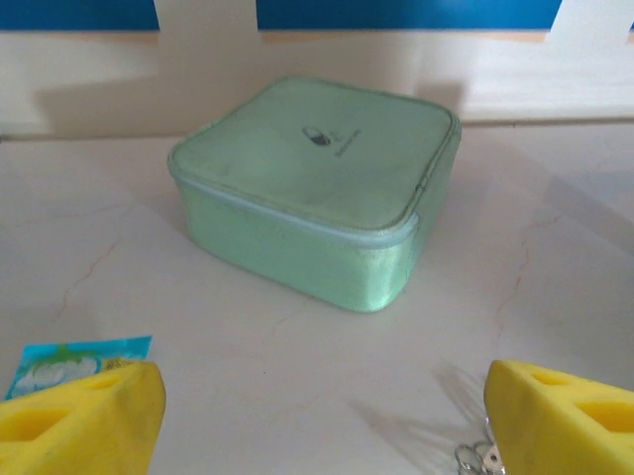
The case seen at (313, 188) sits 235mm from the gripper's fingertips.
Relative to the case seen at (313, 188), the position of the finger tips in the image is lower.
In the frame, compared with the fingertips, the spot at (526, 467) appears lower.
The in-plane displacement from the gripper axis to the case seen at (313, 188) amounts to 7mm to the left and 30mm down.
